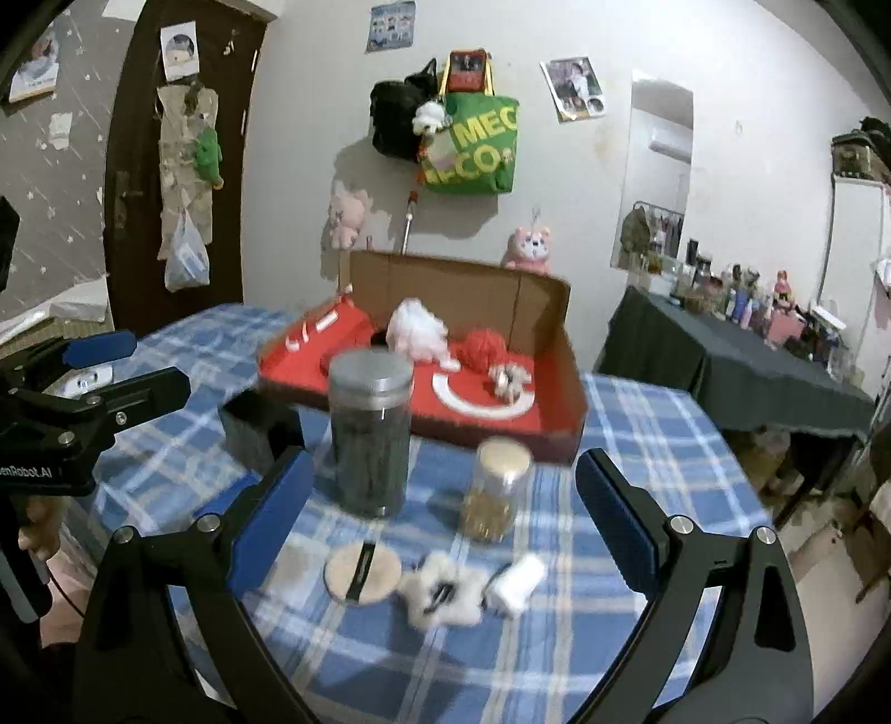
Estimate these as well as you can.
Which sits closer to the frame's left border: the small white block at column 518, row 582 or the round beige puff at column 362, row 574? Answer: The round beige puff
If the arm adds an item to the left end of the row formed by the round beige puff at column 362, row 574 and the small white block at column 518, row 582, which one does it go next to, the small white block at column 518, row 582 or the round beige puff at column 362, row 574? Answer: The round beige puff
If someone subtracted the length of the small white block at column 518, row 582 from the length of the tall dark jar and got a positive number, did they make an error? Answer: No
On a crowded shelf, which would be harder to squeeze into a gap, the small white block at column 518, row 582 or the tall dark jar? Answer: The tall dark jar
